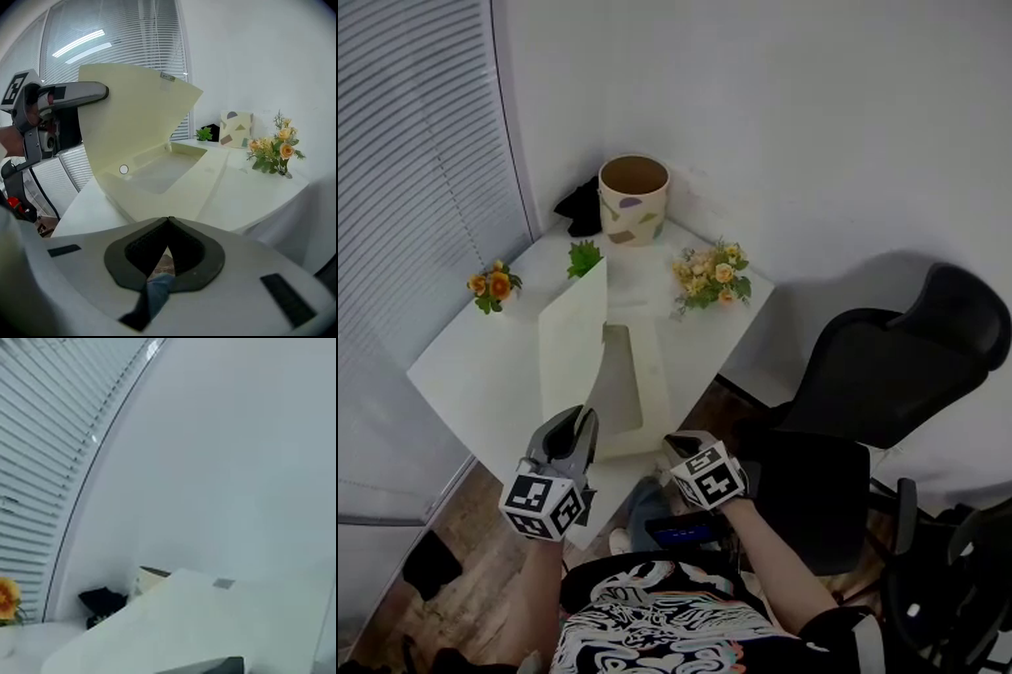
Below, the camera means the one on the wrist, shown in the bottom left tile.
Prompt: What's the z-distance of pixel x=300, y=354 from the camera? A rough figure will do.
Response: ~75 cm.

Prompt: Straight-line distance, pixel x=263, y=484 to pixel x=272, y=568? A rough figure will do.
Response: ~26 cm.

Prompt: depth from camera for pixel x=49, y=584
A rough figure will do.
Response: ~56 cm.

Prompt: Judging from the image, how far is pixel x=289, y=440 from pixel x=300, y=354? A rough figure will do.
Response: ~41 cm.

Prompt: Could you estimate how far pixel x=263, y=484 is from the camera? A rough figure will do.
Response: ~67 cm.

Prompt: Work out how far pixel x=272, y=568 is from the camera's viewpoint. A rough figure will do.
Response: ~60 cm.

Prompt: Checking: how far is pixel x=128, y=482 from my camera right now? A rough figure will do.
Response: ~72 cm.

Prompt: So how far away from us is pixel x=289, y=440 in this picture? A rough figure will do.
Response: ~67 cm.

